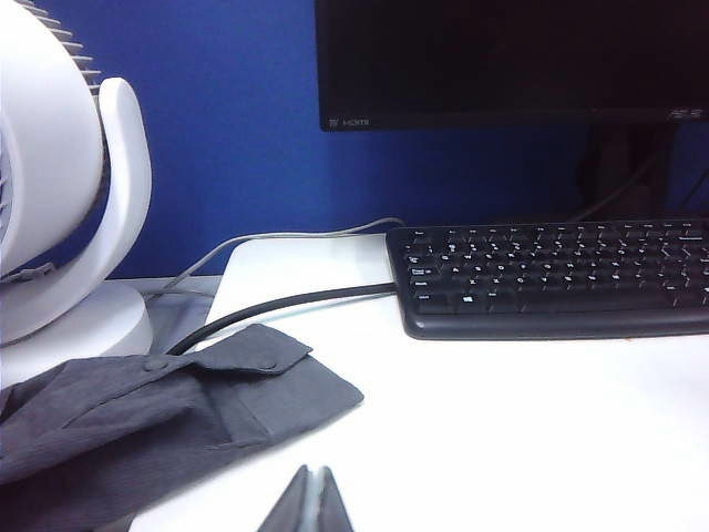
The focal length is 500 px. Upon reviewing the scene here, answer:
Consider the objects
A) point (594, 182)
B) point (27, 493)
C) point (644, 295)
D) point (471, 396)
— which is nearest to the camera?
point (27, 493)

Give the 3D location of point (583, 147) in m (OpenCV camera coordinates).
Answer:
(0.227, -0.124, 0.522)

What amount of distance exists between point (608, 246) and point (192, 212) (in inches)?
17.05

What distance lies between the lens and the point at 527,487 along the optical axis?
244 mm

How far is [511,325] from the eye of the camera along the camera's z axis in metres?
0.36

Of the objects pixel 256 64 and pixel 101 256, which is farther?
pixel 256 64

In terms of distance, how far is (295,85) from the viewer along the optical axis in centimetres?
52.1

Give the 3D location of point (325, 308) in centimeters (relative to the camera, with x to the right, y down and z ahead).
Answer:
(-3.2, 3.4, 41.1)

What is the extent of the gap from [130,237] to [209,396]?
178 mm

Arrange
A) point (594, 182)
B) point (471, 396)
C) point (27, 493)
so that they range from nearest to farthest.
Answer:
point (27, 493) → point (471, 396) → point (594, 182)

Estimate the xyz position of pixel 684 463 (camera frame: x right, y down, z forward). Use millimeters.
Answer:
(163, 100, 256)

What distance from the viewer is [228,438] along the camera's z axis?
254 millimetres

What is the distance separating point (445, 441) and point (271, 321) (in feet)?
0.57

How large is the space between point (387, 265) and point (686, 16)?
31.8 centimetres

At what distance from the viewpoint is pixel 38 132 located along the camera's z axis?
0.30 meters

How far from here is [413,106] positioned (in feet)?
1.34

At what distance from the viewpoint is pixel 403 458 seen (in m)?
0.26

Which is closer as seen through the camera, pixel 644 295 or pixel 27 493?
pixel 27 493

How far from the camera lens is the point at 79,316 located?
41.0 centimetres

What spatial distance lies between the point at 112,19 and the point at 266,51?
5.84 inches

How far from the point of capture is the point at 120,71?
0.51 m

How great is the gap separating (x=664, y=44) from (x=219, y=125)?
0.41 m

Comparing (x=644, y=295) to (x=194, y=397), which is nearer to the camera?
(x=194, y=397)
